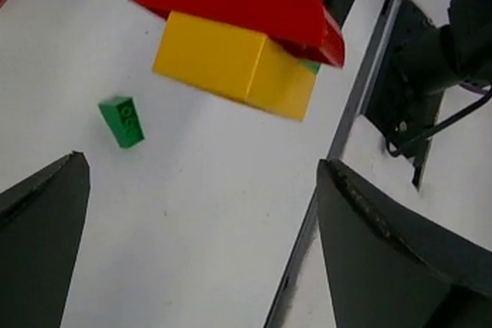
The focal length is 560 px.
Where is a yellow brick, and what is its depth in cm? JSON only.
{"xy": [233, 63], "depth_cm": 15.3}
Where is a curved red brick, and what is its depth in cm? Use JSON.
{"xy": [238, 6], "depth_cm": 15.4}
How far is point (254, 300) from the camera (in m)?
0.404
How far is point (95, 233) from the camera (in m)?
0.349
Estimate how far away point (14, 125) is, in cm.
34.0
